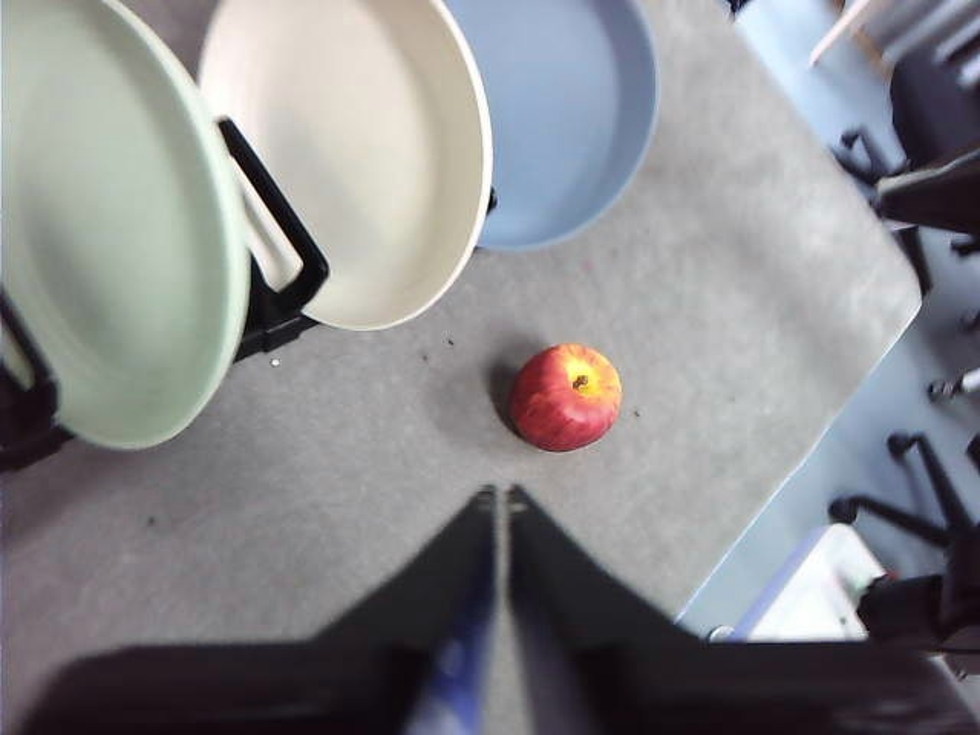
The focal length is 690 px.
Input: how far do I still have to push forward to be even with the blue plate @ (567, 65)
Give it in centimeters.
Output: 38.6 cm
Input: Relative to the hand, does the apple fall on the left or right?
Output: right
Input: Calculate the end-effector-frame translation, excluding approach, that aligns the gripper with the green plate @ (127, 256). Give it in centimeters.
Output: left: 16.6 cm; up: 1.0 cm
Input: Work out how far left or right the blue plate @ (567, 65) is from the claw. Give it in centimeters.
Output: right: 4.4 cm
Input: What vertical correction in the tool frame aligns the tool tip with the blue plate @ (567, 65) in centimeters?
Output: up: 9.8 cm
